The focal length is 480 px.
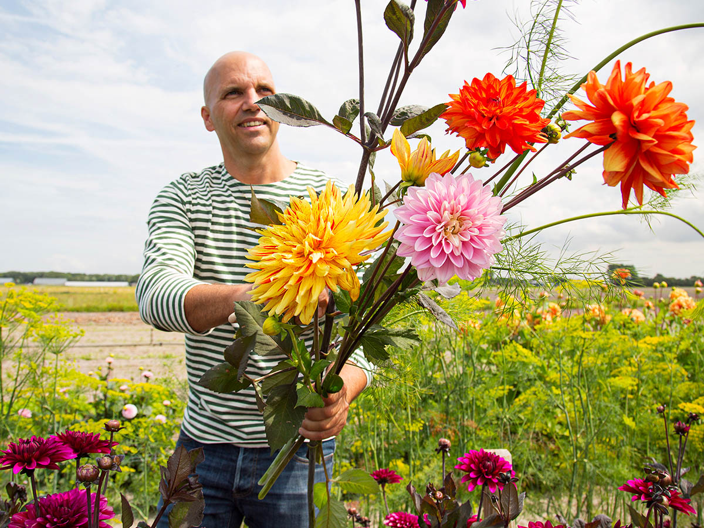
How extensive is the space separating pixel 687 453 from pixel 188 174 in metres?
2.88

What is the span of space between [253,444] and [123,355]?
24.2 feet

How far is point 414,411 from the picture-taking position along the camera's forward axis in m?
2.55

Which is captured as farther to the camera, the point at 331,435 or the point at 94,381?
the point at 94,381

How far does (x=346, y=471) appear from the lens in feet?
2.13

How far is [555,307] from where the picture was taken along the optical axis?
3.43 meters

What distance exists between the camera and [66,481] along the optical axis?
2.75 m

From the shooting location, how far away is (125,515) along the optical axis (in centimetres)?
55

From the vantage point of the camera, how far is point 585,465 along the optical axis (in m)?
2.12

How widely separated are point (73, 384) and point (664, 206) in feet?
13.0

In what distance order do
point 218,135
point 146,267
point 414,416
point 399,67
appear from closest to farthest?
point 399,67 → point 146,267 → point 218,135 → point 414,416

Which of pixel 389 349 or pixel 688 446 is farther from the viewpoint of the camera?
pixel 688 446

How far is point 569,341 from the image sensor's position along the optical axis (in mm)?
2662

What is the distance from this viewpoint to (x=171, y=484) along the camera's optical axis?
57 cm

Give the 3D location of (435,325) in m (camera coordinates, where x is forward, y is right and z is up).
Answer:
(2.12, 0.37, -0.27)

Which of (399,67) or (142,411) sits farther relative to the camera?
(142,411)

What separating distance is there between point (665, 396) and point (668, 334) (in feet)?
2.93

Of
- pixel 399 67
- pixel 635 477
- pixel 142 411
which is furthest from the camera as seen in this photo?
pixel 142 411

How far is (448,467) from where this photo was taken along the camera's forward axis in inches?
85.0

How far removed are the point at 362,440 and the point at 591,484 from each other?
1020 mm

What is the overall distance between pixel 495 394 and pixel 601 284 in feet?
4.71

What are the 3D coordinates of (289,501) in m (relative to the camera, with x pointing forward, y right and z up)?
(1.33, -0.17, -0.66)

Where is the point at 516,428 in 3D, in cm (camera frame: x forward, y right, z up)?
(305, 104, -104)
